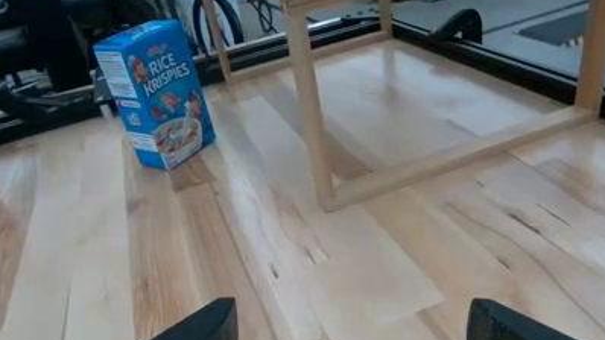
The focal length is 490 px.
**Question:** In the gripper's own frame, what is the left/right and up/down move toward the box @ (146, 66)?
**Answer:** Left: 15.6 cm and up: 4.7 cm

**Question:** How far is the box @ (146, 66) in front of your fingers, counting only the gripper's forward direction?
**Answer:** 37.0 cm

